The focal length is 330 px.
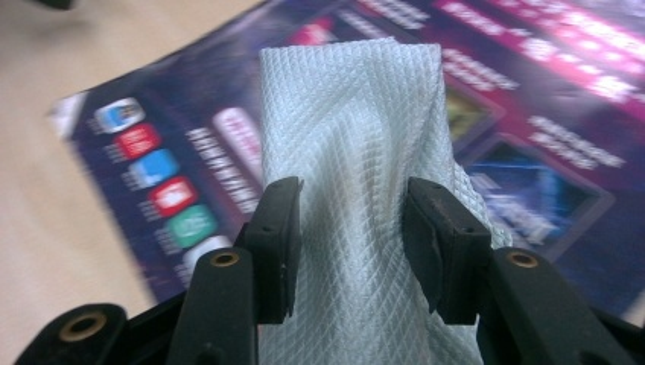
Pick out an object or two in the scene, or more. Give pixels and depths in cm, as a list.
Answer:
- folded white cloth [358, 152]: 9.4 cm

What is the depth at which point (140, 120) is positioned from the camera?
0.439ft

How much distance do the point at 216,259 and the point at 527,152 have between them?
0.380 ft

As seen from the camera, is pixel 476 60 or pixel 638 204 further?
pixel 476 60

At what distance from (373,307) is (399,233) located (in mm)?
20

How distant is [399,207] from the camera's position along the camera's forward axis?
0.296 ft

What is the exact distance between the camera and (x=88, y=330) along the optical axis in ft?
0.164

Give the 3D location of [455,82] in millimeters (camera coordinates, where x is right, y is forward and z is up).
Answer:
(55, 136, 41)

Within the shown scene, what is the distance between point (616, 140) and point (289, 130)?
0.122 m

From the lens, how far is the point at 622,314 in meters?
0.100

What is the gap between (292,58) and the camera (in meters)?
0.105

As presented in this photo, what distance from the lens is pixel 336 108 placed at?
0.330ft

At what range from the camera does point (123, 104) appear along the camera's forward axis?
137 millimetres

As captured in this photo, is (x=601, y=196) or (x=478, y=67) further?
(x=478, y=67)

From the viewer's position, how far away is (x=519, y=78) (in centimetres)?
13.6

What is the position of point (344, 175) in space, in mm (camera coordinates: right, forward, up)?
(6, 93, 2)

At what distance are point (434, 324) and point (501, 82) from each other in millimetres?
104

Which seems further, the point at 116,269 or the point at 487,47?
the point at 487,47
